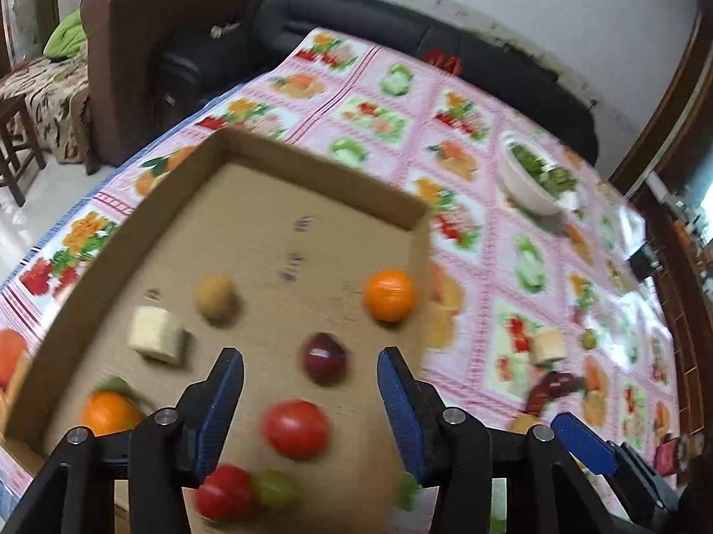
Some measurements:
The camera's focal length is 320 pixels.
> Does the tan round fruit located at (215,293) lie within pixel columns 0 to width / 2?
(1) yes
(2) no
(1)
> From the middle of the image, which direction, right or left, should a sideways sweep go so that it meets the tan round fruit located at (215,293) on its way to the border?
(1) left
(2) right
(1)
